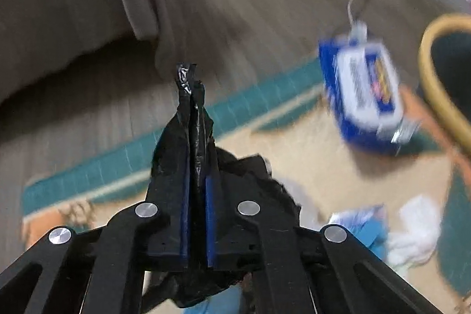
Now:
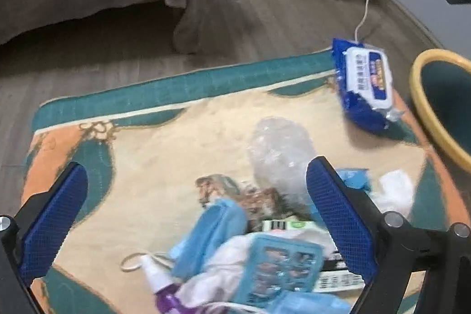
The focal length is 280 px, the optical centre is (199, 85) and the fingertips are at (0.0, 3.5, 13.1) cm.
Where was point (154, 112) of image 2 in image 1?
[128, 185]
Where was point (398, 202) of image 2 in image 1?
[422, 237]
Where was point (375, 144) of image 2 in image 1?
[388, 168]
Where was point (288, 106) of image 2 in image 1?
[279, 145]
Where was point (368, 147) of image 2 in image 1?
[380, 174]
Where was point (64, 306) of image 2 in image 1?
out of view
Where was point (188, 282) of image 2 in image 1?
out of view
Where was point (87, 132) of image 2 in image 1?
[68, 217]
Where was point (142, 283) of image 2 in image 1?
out of view
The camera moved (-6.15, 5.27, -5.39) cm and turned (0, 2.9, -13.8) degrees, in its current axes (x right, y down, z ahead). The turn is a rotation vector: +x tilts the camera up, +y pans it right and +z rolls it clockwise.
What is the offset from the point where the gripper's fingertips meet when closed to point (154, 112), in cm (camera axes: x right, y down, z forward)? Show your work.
Same point in image 1: (128, 185)
Lens distortion: too large to triangulate
Estimated depth ≈ 33.9 cm
Right of the camera = (x − centre x) × depth ÷ focal length = (154 − 199) × 33.9 ÷ 280 = -5.4 cm
Down from the camera = (y − centre y) × depth ÷ focal length = (112 − 85) × 33.9 ÷ 280 = 3.3 cm
From the fingertips = (right, down, depth) − fingertips = (-5.4, 3.3, 33.9) − (0.0, 3.5, 13.1) = (-5.4, -0.2, 20.8) cm
Between the fingers? no
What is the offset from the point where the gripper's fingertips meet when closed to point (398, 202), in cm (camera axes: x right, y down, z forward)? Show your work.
Same point in image 1: (422, 237)
Lens distortion: too large to triangulate
Estimated depth ≈ 22.2 cm
Right of the camera ≈ 21.2 cm
Down from the camera ≈ 12.3 cm
From the fingertips = (right, down, depth) − fingertips = (21.2, 12.3, 22.2) − (0.0, 3.5, 13.1) = (21.2, 8.8, 9.1) cm
Between the fingers? no
